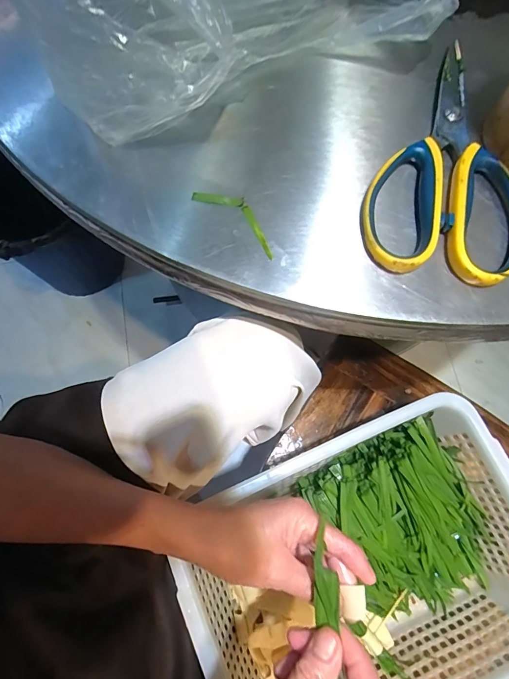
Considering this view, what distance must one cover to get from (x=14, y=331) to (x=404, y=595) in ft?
3.451

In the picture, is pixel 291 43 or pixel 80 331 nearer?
pixel 291 43

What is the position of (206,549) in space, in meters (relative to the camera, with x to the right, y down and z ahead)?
(-0.034, 0.150, 0.261)

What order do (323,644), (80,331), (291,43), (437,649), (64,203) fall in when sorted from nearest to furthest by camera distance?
(323,644)
(64,203)
(291,43)
(437,649)
(80,331)

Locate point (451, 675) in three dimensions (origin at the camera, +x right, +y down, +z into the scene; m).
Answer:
(0.194, 0.332, 0.366)

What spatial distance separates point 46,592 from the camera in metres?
0.294

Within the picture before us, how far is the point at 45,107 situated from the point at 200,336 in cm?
76.0

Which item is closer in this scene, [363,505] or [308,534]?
[308,534]

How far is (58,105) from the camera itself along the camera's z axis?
713 millimetres

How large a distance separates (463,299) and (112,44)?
0.260m

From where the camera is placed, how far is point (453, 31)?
310 millimetres

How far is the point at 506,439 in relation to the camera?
1.665ft

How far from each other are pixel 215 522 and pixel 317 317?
0.541ft

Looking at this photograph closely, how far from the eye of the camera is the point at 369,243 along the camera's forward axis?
0.811 feet

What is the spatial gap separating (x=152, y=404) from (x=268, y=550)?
0.449 feet

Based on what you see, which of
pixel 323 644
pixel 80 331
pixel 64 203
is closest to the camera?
pixel 323 644

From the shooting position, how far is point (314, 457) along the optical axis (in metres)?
0.385

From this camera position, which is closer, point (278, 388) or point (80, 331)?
point (278, 388)

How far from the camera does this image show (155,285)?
0.951m

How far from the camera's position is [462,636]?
1.315 feet

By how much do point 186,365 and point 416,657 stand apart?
0.402m

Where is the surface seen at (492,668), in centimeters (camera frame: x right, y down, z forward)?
(22.9, 31.8, 36.0)

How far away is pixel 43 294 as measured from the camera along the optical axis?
3.285ft
